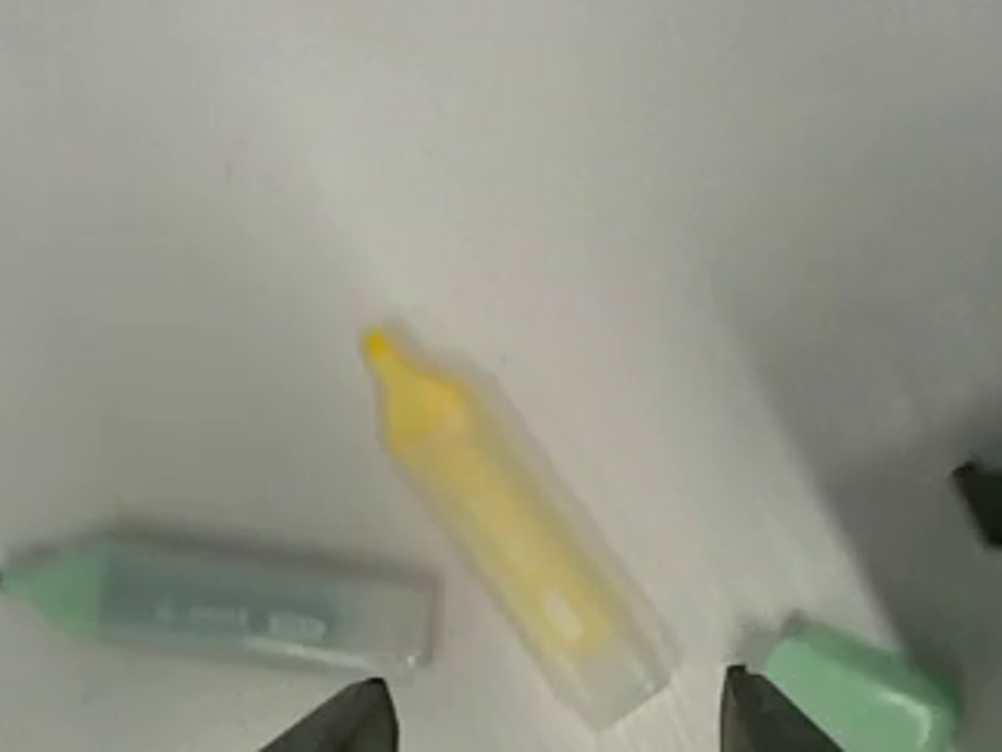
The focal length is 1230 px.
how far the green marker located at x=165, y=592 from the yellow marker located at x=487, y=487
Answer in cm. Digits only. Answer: 7.7
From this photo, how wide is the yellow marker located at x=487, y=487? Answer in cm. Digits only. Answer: 2.5
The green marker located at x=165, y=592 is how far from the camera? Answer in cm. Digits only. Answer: 27.5
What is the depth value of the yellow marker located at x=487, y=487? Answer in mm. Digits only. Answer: 271
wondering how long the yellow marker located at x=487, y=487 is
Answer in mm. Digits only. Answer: 102
